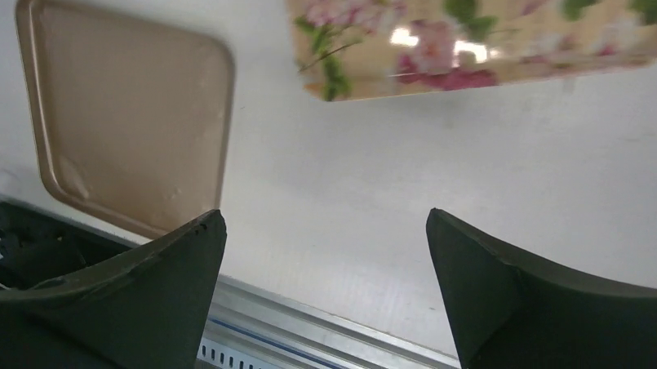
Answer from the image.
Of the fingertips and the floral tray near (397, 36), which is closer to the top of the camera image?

the floral tray near (397, 36)

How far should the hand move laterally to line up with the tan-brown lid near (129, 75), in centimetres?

16.2 cm to the left

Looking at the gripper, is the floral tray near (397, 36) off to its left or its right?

right

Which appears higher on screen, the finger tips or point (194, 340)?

the finger tips

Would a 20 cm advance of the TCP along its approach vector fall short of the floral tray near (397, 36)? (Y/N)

N

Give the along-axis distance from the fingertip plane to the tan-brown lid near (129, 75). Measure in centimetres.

about 16.3 cm

